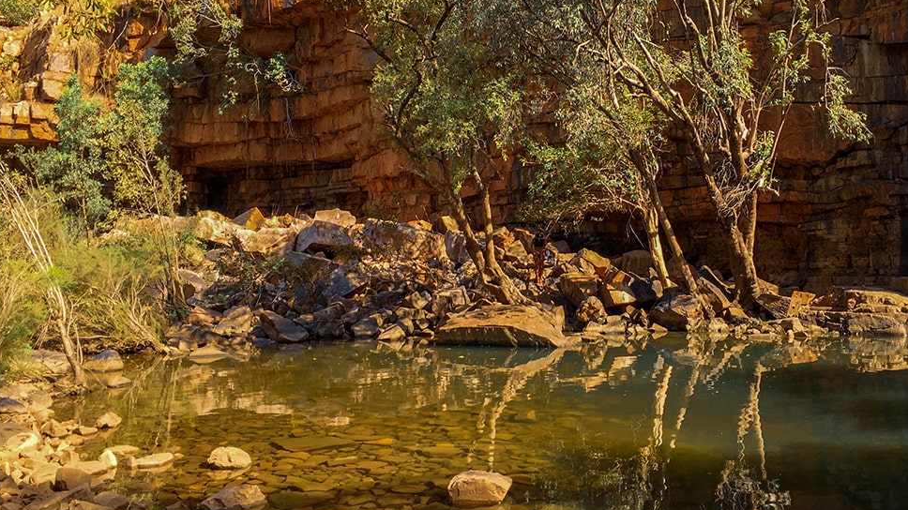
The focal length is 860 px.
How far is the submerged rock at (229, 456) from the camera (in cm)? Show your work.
Edge pixels: (206, 460), (252, 461)
Real size ≈ 37.7 cm
Apparent size = √((252 - 206)² + (461 - 460)²) = 46 px
Distance = focal length × real size / apparent size = 860 × 37.7 / 46 = 704.8 cm
